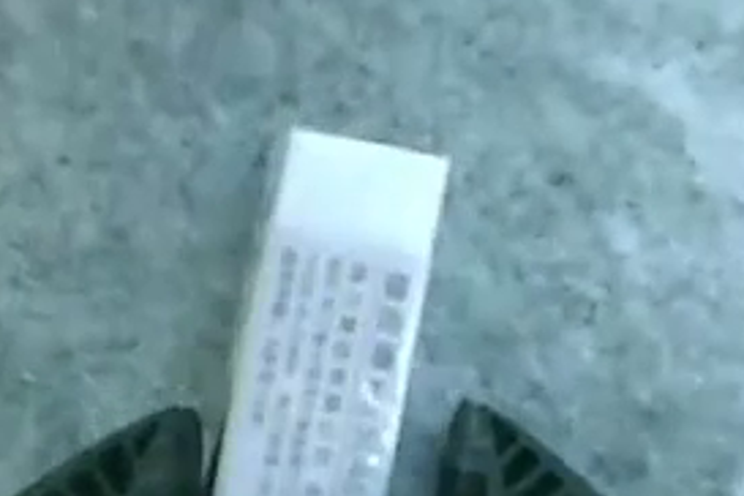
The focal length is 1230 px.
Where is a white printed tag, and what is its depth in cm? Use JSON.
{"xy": [314, 464], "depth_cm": 11.4}
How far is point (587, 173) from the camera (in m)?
0.12
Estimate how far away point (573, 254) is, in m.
0.12
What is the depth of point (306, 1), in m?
0.13
